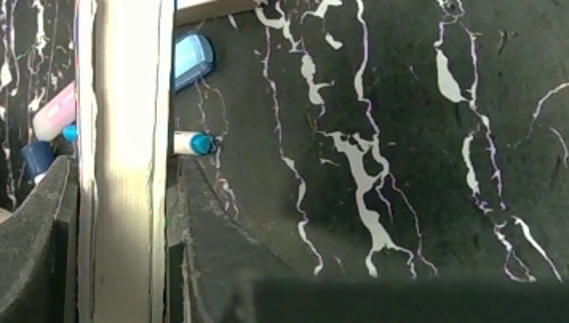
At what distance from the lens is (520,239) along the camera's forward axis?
1.049 feet

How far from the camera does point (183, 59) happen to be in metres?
0.41

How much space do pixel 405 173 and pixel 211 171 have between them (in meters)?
0.12

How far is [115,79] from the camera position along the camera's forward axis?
0.372 feet

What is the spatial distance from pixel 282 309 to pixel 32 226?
2.69 inches

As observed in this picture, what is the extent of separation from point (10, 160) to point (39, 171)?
6.0cm

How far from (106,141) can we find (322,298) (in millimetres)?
84

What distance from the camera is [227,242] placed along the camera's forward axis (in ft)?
0.32

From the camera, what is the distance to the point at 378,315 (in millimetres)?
35

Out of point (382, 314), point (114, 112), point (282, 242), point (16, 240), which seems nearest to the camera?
point (382, 314)

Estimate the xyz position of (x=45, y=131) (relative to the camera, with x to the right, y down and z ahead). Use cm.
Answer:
(-16.9, -2.0, 47.3)

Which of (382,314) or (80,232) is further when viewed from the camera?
(80,232)

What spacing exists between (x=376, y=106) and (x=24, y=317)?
11.49 inches

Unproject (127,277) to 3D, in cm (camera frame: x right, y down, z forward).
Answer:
(-2.7, 2.0, 12.0)

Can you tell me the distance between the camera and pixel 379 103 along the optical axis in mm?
357

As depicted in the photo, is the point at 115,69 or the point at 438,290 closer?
the point at 438,290

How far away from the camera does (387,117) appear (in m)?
0.35

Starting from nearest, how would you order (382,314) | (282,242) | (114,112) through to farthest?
(382,314), (114,112), (282,242)

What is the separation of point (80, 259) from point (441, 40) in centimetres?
26.1

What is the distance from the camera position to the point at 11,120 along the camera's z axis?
51.4 cm

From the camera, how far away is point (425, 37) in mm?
346

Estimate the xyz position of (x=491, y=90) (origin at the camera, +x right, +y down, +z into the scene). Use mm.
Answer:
(91, -33, 329)

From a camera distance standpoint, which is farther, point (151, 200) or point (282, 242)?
point (282, 242)
